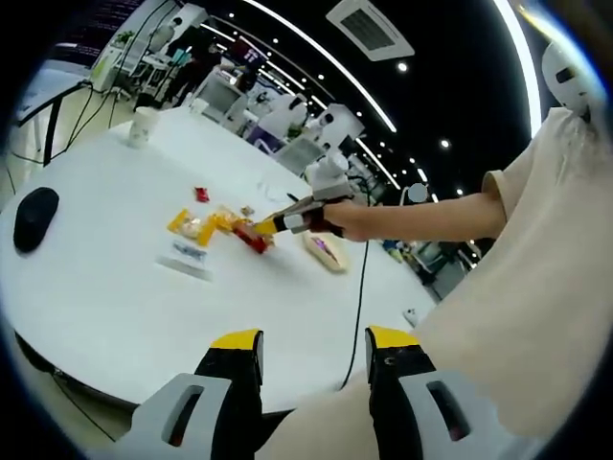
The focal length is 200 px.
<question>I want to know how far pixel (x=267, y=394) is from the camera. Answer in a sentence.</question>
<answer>The camera sees pixel (x=267, y=394) at a depth of 0.183 m.</answer>
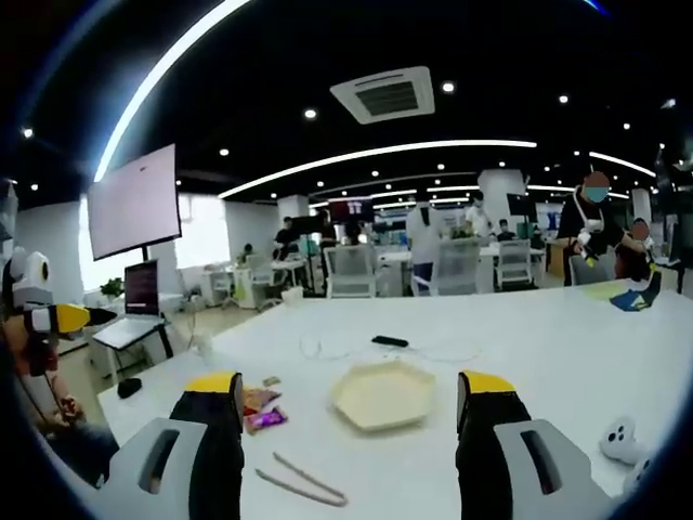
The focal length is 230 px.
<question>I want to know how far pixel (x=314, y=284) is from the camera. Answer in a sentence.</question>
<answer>The camera sees pixel (x=314, y=284) at a depth of 4.492 m.</answer>
